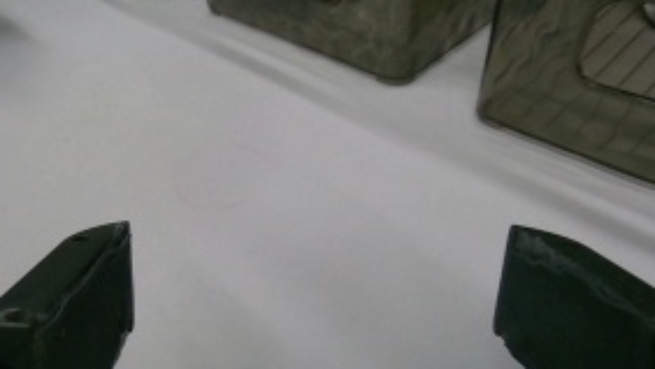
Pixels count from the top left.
Measured from the camera, pixel (349, 360) is 0.143 m away.
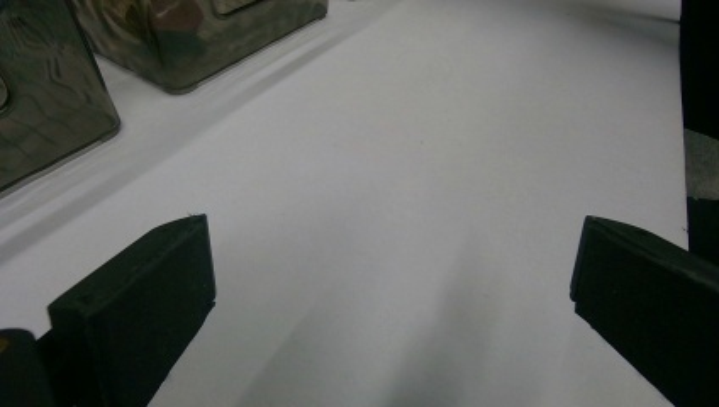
Measured from the camera, pixel (31, 287) is 0.127 m away.
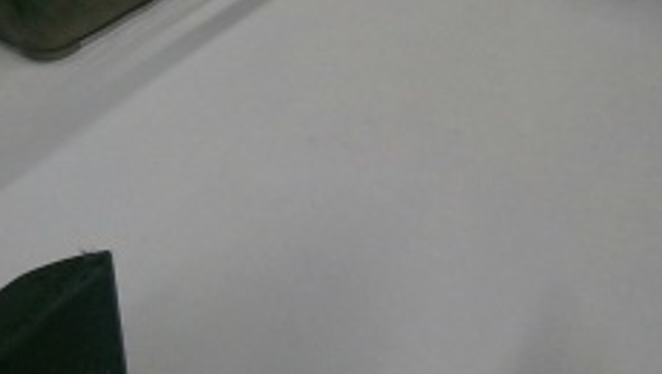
Measured from the camera, pixel (177, 358) is 0.144 m away.
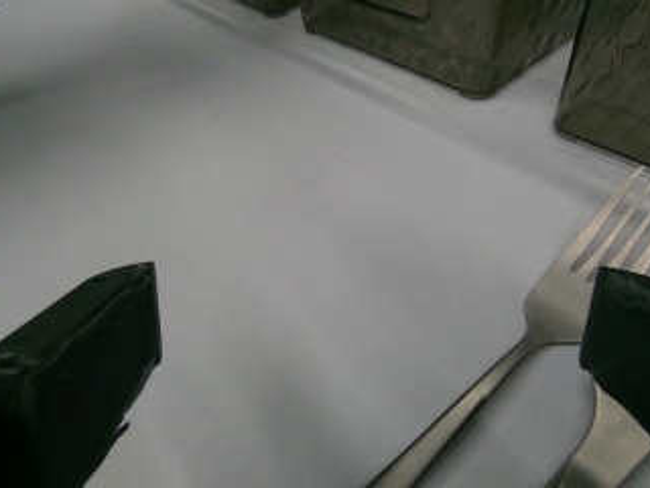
Measured from the camera, pixel (486, 157) is 0.192 m away.
